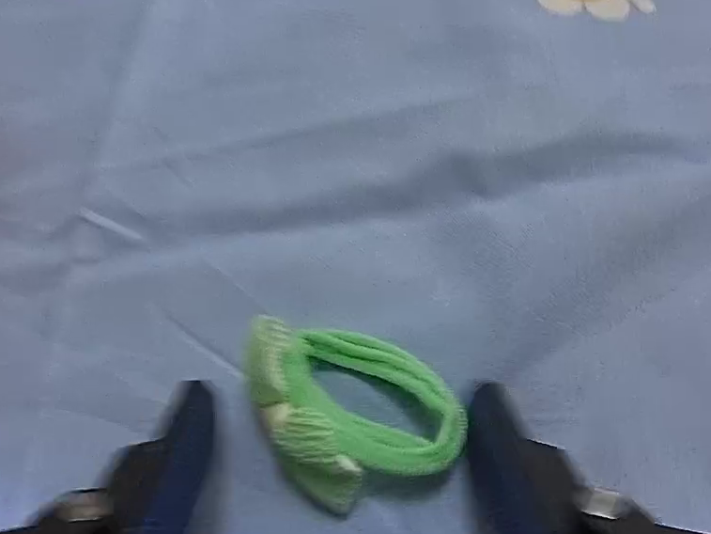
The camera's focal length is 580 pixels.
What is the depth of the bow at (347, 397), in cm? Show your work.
Actual span ~ 3.7 cm
Edge pixels: (266, 434), (424, 363)
Span in pixels = sqrt((424 - 266)**2 + (434 - 363)**2) = 173 px
Distance from the camera = focal length * actual span / span in pixels = 580 * 3.7 / 173 = 12.4 cm
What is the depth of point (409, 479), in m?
0.116
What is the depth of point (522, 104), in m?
0.164
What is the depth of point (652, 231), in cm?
13.2
